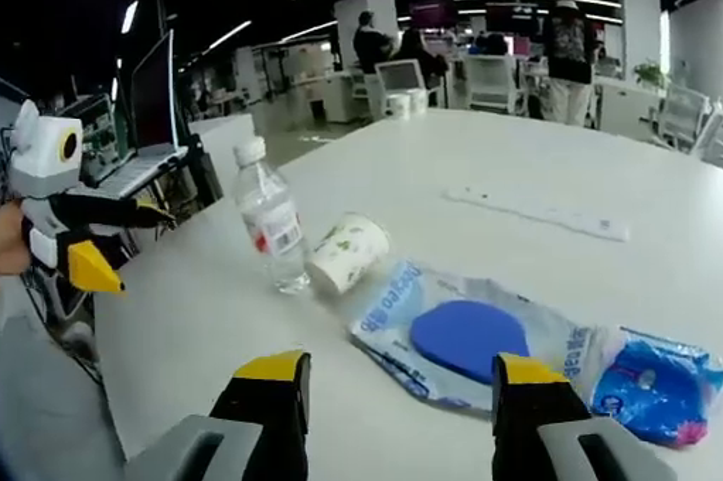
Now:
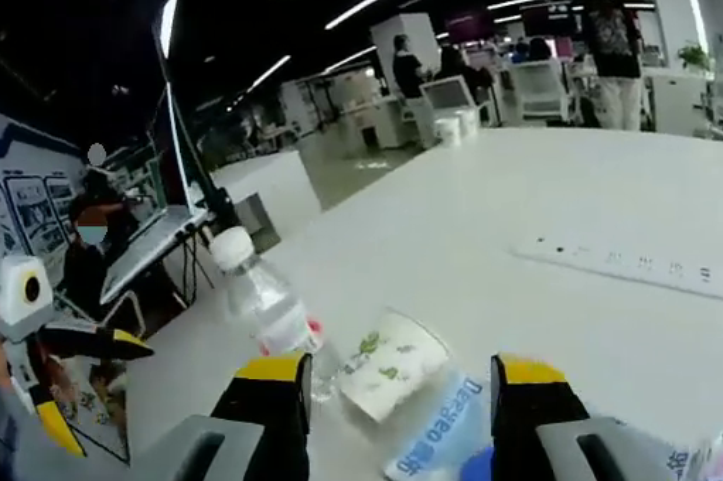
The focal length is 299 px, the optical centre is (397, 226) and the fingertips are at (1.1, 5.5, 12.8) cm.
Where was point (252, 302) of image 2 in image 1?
[256, 192]
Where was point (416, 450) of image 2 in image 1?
[374, 314]
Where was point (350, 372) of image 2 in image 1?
[317, 250]
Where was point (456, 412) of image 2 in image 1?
[403, 287]
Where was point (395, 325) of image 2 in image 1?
[354, 219]
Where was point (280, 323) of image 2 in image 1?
[277, 211]
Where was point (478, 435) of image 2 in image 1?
[421, 304]
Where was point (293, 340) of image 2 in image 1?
[284, 227]
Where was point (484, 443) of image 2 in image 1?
[426, 309]
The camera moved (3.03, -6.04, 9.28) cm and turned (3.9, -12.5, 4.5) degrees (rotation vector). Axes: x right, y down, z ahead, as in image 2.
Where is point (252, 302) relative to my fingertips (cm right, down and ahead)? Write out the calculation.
Match in image 1: (256, 192)
Lens distortion: too large to triangulate
Depth ≈ 19.0 cm
Right of the camera ≈ -10.4 cm
Down from the camera ≈ 5.4 cm
From the fingertips = (right, down, depth) - fingertips = (-10.4, 5.4, 19.0) - (1.1, 5.5, 12.8) = (-11.5, -0.1, 6.2) cm
Would the fingertips close on that exact spot? no
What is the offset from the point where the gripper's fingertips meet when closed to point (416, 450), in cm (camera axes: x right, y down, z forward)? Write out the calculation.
Match in image 1: (374, 314)
Lens distortion: too large to triangulate
Depth ≈ 17.0 cm
Right of the camera ≈ 1.3 cm
Down from the camera ≈ 16.1 cm
From the fingertips = (right, down, depth) - fingertips = (1.3, 16.1, 17.0) - (1.1, 5.5, 12.8) = (0.2, 10.6, 4.2) cm
Would the fingertips close on that exact spot? no
